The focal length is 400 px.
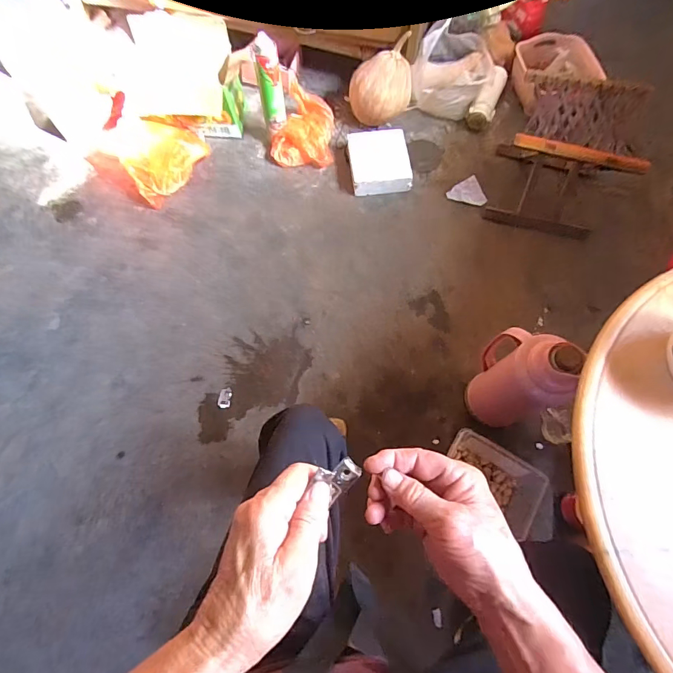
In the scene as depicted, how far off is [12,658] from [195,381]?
63.6 centimetres

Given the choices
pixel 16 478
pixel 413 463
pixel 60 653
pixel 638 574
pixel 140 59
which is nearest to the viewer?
pixel 413 463

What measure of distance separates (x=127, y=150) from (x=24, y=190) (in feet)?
1.025

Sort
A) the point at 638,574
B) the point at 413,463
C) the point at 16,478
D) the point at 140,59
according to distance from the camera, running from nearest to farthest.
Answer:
the point at 413,463, the point at 638,574, the point at 16,478, the point at 140,59

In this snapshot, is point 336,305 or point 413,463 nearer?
point 413,463

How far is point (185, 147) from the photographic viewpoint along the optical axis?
44.32 inches

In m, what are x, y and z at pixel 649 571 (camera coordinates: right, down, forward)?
(0.319, 0.239, 0.412)

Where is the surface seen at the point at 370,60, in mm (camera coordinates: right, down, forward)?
(92, -754, 1105)

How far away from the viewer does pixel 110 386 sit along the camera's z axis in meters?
0.995

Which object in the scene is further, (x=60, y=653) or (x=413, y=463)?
(x=60, y=653)

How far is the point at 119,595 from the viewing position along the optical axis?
2.712ft

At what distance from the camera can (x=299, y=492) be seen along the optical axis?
267 mm

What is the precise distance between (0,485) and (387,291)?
3.323 ft

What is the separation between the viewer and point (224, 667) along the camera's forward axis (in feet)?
0.702

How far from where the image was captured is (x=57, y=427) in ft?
3.145

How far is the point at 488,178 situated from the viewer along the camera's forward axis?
1.138 meters

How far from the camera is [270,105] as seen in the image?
1089 mm

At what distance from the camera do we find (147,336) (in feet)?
3.395

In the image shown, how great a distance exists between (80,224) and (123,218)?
116mm

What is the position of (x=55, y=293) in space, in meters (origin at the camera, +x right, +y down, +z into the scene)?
(-0.750, -0.114, 1.081)

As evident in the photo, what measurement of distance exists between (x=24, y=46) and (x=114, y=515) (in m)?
1.315

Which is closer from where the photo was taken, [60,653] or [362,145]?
[60,653]

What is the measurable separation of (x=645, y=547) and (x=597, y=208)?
97.6cm
